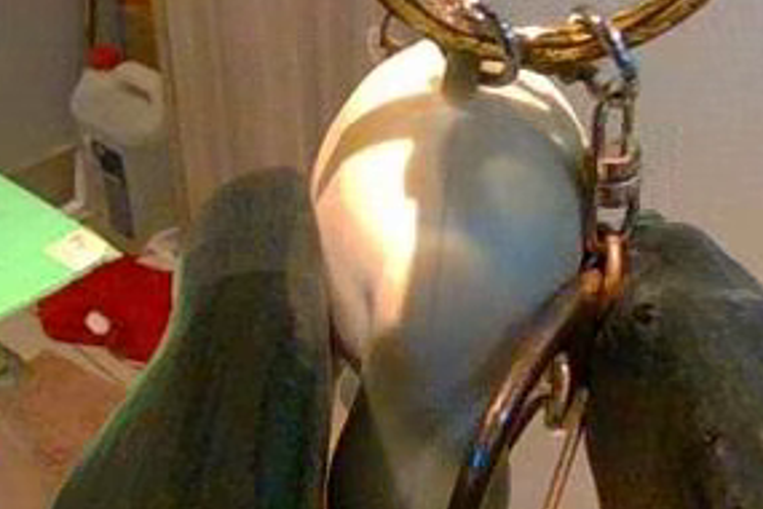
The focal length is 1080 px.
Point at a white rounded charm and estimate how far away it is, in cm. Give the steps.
Location: (443, 180)
Edges: (447, 62), (447, 499)
Span in the image = 499 − 62 = 437 px
True span ≈ 3.4 cm
Depth = focal length × true span ÷ span in the image = 1080 × 3.4 ÷ 437 = 8.4 cm
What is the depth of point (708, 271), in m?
0.08
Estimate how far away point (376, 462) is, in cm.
8.3
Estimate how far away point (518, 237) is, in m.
0.08
